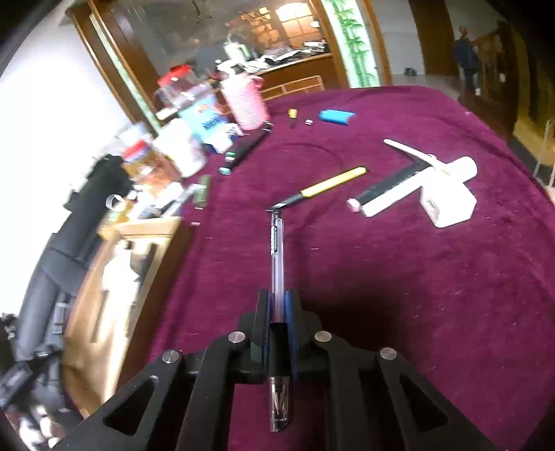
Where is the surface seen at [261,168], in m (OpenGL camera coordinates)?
(-0.022, 0.118, -0.340)

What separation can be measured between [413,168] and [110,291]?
1.605ft

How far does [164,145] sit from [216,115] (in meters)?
0.15

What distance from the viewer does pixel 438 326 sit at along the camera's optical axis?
0.385 feet

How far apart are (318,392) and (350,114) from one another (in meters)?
0.43

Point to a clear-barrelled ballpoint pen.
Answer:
(276, 250)

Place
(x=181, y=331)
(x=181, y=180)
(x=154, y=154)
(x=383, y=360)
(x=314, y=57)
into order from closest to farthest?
(x=383, y=360) → (x=181, y=331) → (x=154, y=154) → (x=181, y=180) → (x=314, y=57)

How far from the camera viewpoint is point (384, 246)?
7.05 inches

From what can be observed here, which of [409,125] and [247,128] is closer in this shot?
[409,125]

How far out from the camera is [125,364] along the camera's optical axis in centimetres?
15.3

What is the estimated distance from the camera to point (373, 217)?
0.667 ft

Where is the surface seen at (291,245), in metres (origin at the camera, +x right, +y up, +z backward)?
(0.017, -0.007, -0.219)

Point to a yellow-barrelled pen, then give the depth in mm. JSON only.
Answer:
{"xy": [326, 186], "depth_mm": 249}

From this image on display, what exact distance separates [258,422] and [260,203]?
9.75 inches

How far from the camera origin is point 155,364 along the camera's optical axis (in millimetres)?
57

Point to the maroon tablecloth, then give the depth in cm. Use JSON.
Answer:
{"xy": [399, 278], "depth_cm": 15.6}

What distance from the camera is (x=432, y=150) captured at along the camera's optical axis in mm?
231

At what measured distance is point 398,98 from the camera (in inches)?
14.54

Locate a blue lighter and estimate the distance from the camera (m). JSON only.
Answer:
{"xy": [336, 116], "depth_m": 0.351}

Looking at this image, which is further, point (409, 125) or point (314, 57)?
point (314, 57)

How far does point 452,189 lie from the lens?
0.15m
